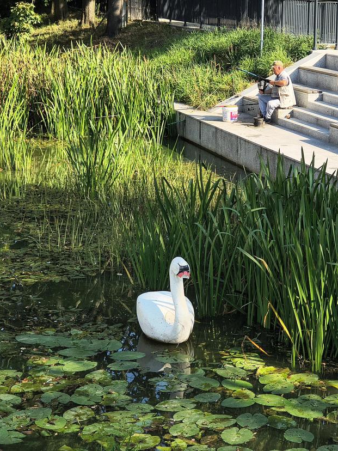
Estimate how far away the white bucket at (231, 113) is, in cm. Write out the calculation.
Edge pixels: (230, 105), (230, 122)
Physical size ≈ 31.0 cm
Size in the image = 122 − 105 = 17 px
Focal length ≈ 700 px
Depth = focal length × physical size ÷ size in the image = 700 × 31.0 ÷ 17 = 1276.5 cm
